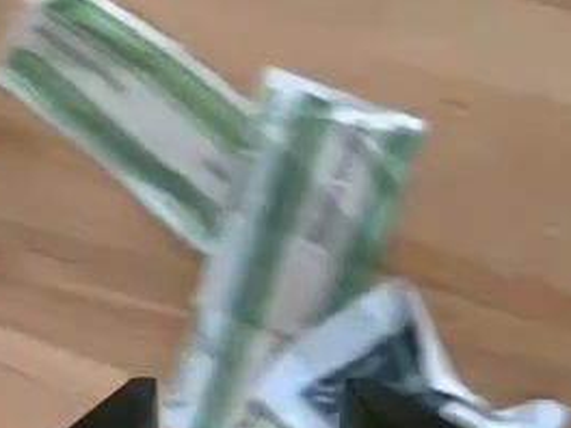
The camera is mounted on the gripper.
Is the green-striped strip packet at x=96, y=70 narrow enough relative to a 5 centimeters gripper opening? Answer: yes
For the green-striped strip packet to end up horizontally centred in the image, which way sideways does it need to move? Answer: right
